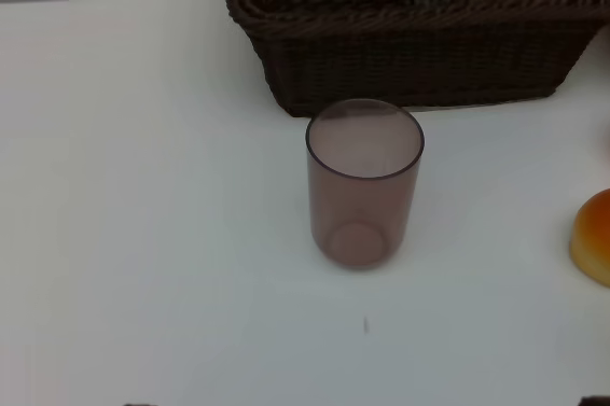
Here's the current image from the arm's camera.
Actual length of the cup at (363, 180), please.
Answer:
10.8 cm.
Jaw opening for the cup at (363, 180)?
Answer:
6.2 cm.
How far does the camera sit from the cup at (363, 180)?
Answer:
35.1 cm.
